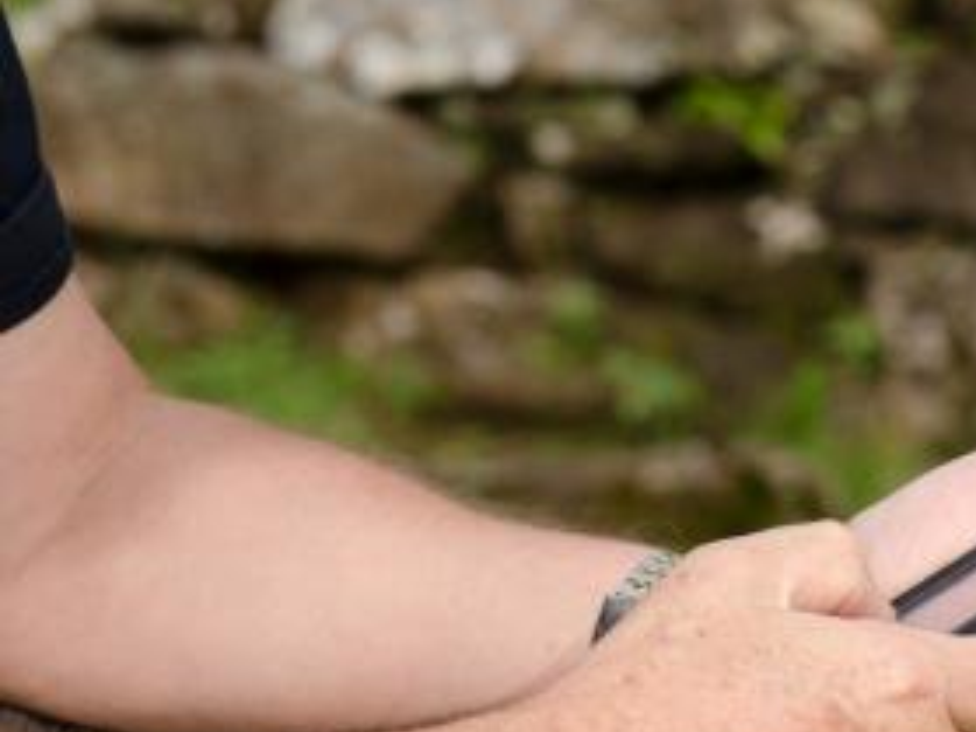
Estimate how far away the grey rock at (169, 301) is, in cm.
561.7
